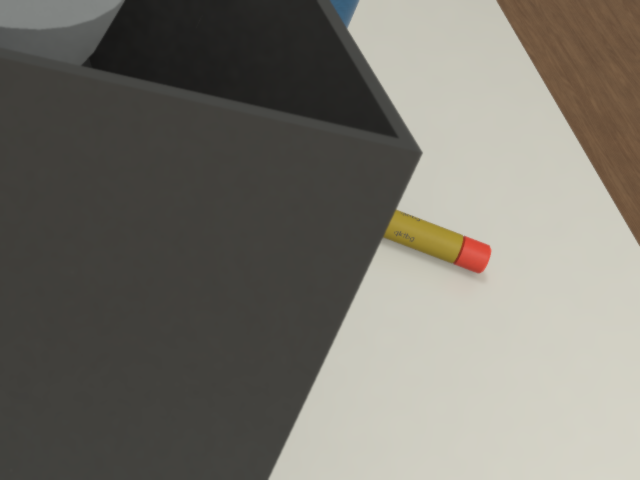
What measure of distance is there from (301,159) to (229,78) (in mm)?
127

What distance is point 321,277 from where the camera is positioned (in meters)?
0.407

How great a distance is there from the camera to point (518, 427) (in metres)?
0.544

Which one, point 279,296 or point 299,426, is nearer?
point 279,296

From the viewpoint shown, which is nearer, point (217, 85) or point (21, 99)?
point (21, 99)

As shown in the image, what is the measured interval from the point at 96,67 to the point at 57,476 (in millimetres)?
255

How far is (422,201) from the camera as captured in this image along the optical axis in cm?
66.6

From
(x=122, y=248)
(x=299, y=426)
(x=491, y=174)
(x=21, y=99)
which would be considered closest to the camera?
(x=21, y=99)

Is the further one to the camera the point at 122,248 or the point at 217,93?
the point at 217,93

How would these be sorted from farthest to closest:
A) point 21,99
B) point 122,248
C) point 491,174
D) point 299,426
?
point 491,174 → point 299,426 → point 122,248 → point 21,99

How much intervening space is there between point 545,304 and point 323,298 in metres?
0.235

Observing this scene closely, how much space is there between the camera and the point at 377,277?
1.954ft

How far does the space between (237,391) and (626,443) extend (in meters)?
0.193

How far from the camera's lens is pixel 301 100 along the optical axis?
0.453 metres

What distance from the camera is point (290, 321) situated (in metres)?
0.412

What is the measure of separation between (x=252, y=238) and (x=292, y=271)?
15 millimetres

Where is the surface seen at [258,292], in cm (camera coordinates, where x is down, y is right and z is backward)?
(1.3, -1.5, -40.4)

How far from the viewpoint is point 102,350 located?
402mm

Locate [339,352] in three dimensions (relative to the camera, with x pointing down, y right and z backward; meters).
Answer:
(0.037, 0.006, -0.541)

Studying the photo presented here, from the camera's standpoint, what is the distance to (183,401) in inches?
16.44

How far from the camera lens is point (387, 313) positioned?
1.889ft

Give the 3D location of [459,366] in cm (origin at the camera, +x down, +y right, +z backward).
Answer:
(4.3, 4.8, -56.4)

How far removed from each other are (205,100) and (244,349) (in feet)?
0.238
